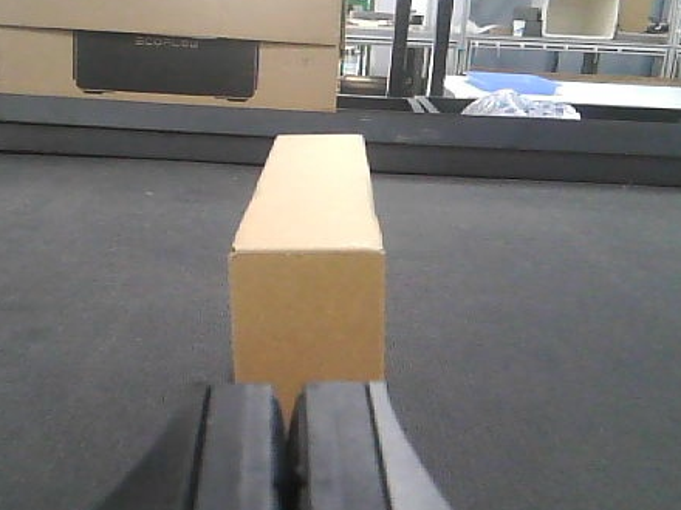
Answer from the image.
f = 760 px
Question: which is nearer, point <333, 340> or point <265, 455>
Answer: point <265, 455>

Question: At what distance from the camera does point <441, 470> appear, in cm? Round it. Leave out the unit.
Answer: 41

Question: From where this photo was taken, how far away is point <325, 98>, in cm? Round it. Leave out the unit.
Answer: 104

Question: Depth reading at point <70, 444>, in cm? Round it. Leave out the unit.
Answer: 40

